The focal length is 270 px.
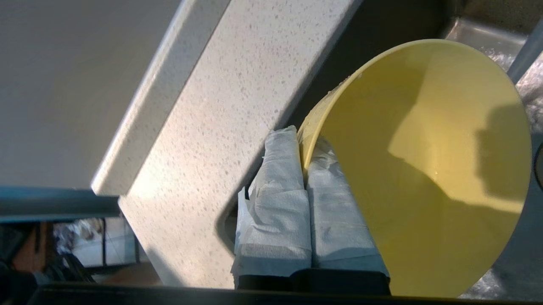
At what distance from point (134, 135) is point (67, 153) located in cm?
7.6

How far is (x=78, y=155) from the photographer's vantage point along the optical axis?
1.067ft

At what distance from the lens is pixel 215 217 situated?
0.924 feet

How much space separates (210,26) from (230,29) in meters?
0.026

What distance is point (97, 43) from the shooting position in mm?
282

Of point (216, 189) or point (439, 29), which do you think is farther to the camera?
point (439, 29)

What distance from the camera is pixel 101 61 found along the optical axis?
29.2 cm

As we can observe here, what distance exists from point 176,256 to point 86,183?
157mm

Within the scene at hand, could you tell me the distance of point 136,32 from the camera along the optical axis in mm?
294

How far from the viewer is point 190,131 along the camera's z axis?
0.323 meters

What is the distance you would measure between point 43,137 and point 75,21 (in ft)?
0.431

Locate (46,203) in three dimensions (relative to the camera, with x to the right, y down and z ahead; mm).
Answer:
(-289, 63, 345)

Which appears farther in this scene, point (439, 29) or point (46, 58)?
point (439, 29)

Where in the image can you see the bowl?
(424, 170)

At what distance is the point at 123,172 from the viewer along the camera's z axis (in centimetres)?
35.2

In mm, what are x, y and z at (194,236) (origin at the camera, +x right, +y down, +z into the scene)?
(-83, 89, 292)

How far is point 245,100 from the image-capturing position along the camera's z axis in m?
0.286
